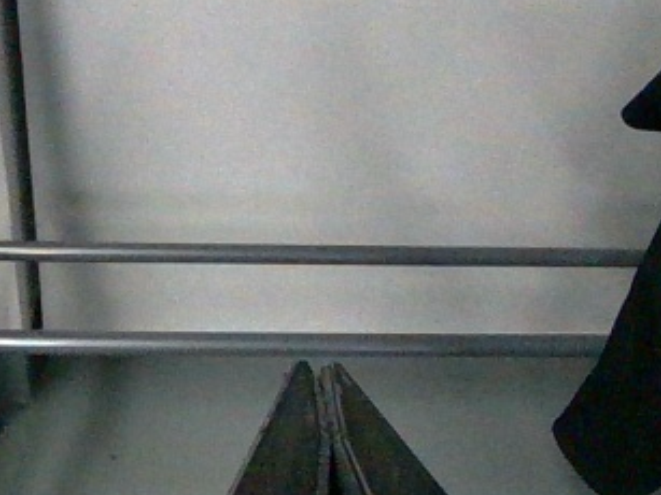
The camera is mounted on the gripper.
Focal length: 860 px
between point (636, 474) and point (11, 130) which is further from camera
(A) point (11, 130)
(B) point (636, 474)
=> (A) point (11, 130)
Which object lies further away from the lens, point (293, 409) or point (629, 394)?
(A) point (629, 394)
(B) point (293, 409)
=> (A) point (629, 394)
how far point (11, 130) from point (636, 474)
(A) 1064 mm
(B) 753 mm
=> (A) 1064 mm
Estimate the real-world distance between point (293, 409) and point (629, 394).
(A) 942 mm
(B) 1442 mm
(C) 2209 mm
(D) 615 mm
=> (A) 942 mm
